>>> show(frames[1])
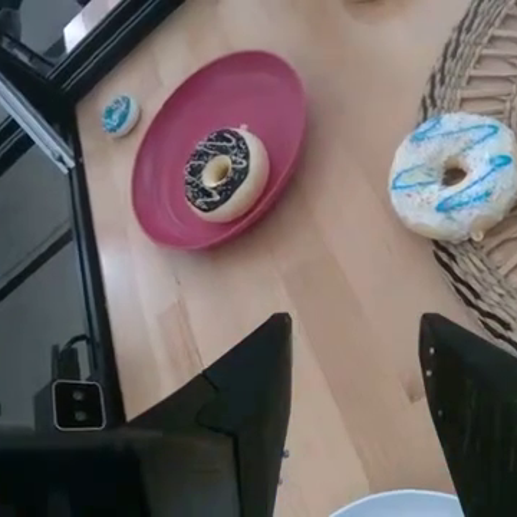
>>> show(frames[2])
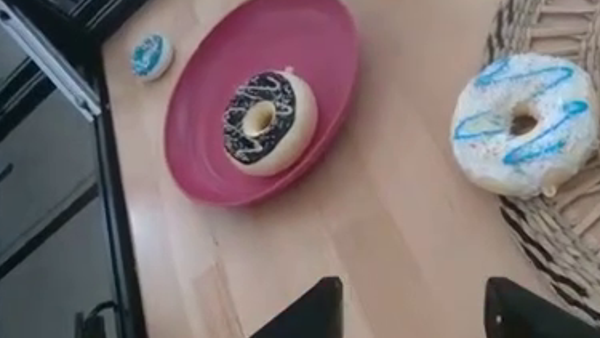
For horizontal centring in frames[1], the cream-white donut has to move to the left.
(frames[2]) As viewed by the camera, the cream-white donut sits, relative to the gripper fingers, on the right.
